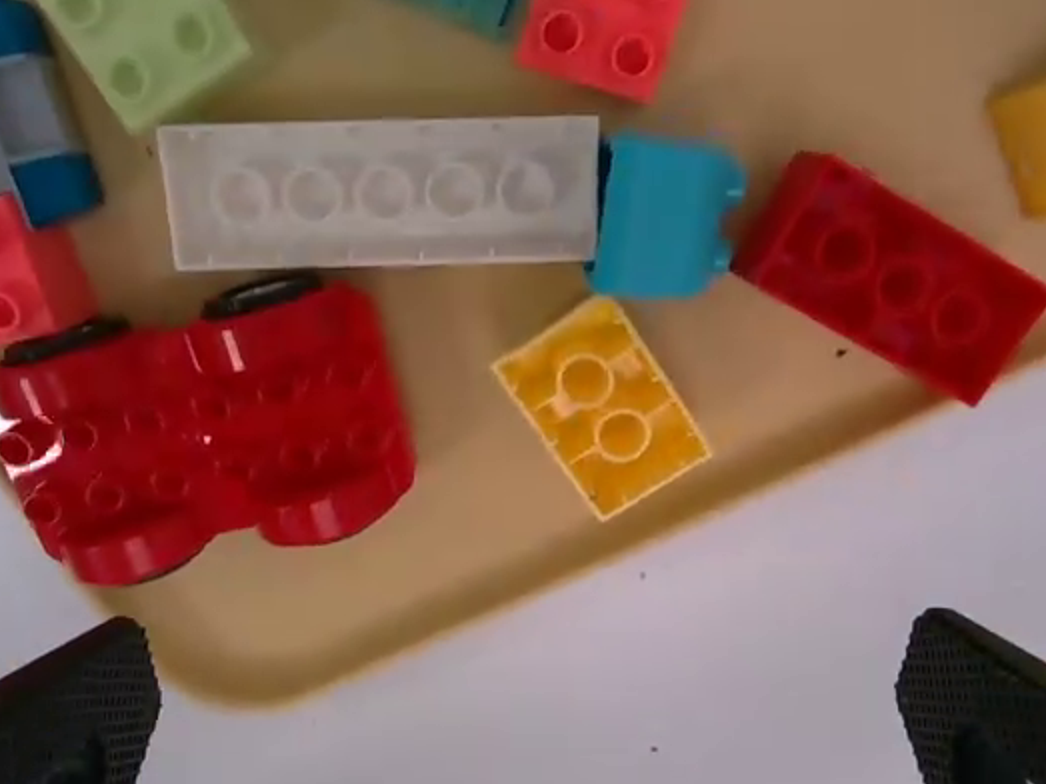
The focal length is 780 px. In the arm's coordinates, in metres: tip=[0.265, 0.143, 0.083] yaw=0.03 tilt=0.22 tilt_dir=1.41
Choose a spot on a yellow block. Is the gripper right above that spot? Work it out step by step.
Yellow block: pixel (603, 409)
Where the gripper would land: (511, 401)
Offset right in the image ≈ 0.021 m
Offset up in the image ≈ 0.003 m
Image right, in the arm's axes = (cos(yaw), sin(yaw)) = (cos(0.03), sin(0.03)) = (1.000, 0.030)
Image up, in the arm's axes = (-sin(yaw), cos(yaw)) = (-0.030, 1.000)
Move = offset right * image right + offset up * image up = 0.021 * (1.000, 0.030) + 0.003 * (-0.030, 1.000) = (0.021, 0.004) m
Goal = tip + move = (0.265, 0.143) + (0.021, 0.004) = (0.286, 0.147) m
Distance to move = sqrt(0.021^2 + 0.004^2) = 0.021 m
Lined up (within 0.02 m)? 0.021 >= 0.02, so no
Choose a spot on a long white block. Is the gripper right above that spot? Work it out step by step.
Long white block: pixel (385, 193)
Where the gripper would land: (511, 401)
Offset right in the image ≈ -0.029 m
Offset up in the image ≈ 0.054 m
Image right, in the arm's axes = (cos(yaw), sin(yaw)) = (cos(0.03), sin(0.03)) = (1.000, 0.030)
Image up, in the arm's axes = (-sin(yaw), cos(yaw)) = (-0.030, 1.000)
Move = offset right * image right + offset up * image up = -0.029 * (1.000, 0.030) + 0.054 * (-0.030, 1.000) = (-0.031, 0.053) m
Goal = tip + move = (0.265, 0.143) + (-0.031, 0.053) = (0.234, 0.196) m
Distance to move = sqrt((-0.031)^2 + 0.053^2) = 0.061 m
Lined up (within 0.02 m)? 0.061 >= 0.02, so no
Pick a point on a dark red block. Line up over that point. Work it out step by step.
Dark red block: pixel (893, 275)
Where the gripper would land: (511, 401)
Offset right in the image ≈ 0.086 m
Offset up in the image ≈ 0.035 m
Image right, in the arm's axes = (cos(yaw), sin(yaw)) = (cos(0.03), sin(0.03)) = (1.000, 0.030)
Image up, in the arm's axes = (-sin(yaw), cos(yaw)) = (-0.030, 1.000)
Move = offset right * image right + offset up * image up = 0.086 * (1.000, 0.030) + 0.035 * (-0.030, 1.000) = (0.085, 0.038) m
Goal = tip + move = (0.265, 0.143) + (0.085, 0.038) = (0.350, 0.181) m
Distance to move = sqrt(0.085^2 + 0.038^2) = 0.093 m
Lined up before moving (within 0.02 m)? 0.093 >= 0.02, so no
